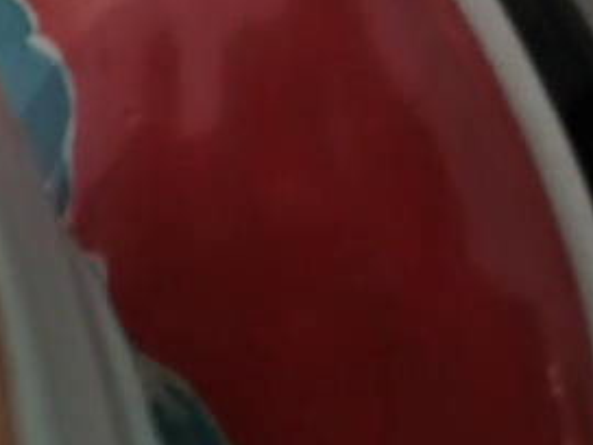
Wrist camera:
Q1. farther from camera: the point at <408, 171> or the point at <212, 179>?
A1. The point at <212, 179>

Q2. Tell me how far it is between the point at <212, 179> and the point at <502, 323>. (in centimetres) Roughly is fine.
A2. 6cm

Q3. please estimate depth for the point at <210, 169>
(in centimetres) Roughly is fine.
A3. 16cm

Q4. Range to the point at <321, 236>? (in centimetres) Roughly is fine.
A4. 15cm

Q5. What is the distance between the camera and the point at <506, 116>? (in centimetres) Roughly is fine.
A5. 11cm

